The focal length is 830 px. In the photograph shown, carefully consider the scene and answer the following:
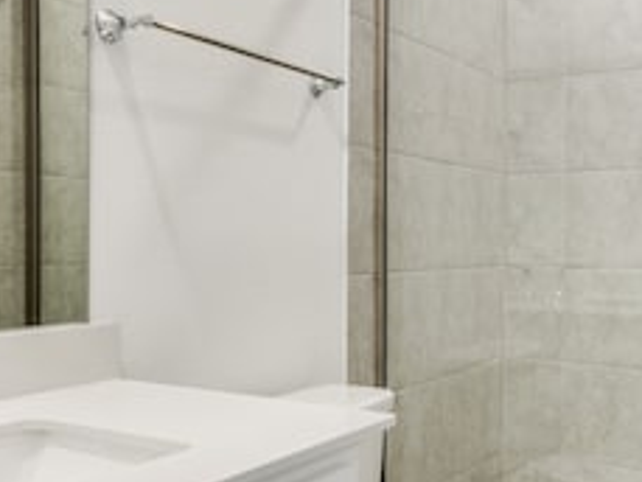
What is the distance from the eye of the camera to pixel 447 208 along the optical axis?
7.27 feet

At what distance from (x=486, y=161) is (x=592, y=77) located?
35 cm

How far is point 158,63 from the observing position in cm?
144

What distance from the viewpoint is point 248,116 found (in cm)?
168

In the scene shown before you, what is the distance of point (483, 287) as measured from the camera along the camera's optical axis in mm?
2254

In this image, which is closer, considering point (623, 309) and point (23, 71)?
point (23, 71)

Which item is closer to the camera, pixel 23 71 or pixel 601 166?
pixel 23 71

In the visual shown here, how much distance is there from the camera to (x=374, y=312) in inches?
83.8

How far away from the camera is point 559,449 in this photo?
218cm

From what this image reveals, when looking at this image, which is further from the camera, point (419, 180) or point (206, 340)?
point (419, 180)

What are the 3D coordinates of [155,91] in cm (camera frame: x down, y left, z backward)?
(-26, 28, -144)

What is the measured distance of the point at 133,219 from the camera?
1.39m

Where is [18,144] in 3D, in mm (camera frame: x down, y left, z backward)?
(-142, 442, -1227)

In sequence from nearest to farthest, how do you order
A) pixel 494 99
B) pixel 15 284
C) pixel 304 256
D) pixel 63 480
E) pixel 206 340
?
pixel 63 480 < pixel 15 284 < pixel 206 340 < pixel 304 256 < pixel 494 99

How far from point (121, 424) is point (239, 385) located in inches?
25.5

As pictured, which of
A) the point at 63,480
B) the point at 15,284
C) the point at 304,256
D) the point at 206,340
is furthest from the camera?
the point at 304,256

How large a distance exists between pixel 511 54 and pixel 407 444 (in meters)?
1.07

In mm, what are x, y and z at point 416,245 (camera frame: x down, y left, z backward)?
(11, -251, -2175)

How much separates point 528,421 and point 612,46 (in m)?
1.00

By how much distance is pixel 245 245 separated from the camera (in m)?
1.67

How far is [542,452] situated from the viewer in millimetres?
2219

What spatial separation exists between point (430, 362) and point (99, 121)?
1.19 metres

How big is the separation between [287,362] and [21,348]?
72 cm
